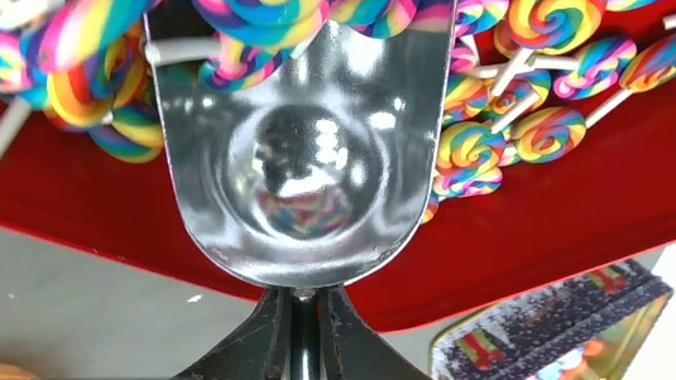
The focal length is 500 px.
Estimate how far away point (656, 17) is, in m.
0.144
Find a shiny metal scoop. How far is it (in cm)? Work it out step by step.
Location: (301, 171)
Endpoints: (173, 181), (438, 134)
Size in the image = √((438 − 173)² + (181 − 134)²) = 269 px
True size ≈ 5.9 cm
Depth = focal length × true size ÷ size in the image = 500 × 5.9 ÷ 269 = 11.0 cm
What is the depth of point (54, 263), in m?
0.176
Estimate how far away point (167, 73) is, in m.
0.099
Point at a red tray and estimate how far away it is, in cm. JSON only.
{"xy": [641, 187], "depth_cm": 16.3}
